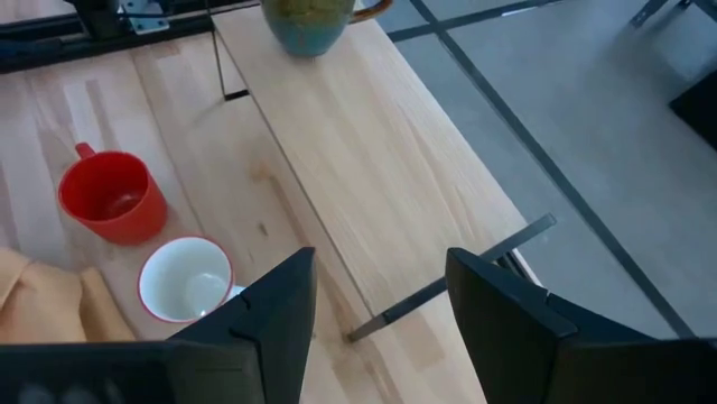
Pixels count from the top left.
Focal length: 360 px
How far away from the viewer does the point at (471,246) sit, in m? Roughly 0.36 m.
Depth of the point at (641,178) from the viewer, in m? Roughly 1.84 m.
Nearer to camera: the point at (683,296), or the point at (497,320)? The point at (497,320).
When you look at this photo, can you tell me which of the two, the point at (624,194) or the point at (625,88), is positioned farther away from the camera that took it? The point at (625,88).
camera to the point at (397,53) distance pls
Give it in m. Roughly 0.46 m.
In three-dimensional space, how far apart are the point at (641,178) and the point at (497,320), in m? Roughly 2.26 m.
